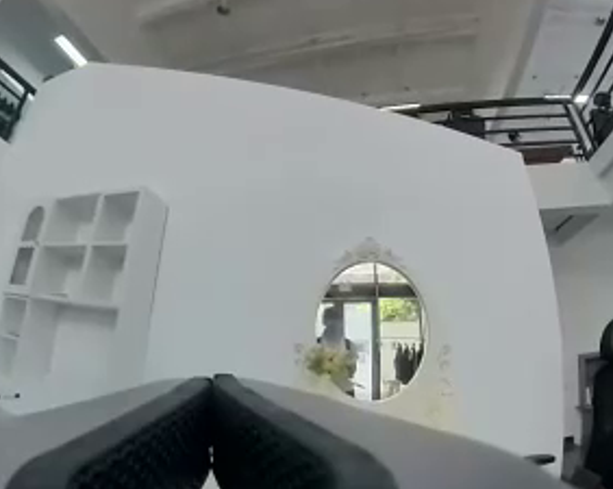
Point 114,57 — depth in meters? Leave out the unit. 3.90
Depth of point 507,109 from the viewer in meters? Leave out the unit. 3.78
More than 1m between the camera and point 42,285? yes
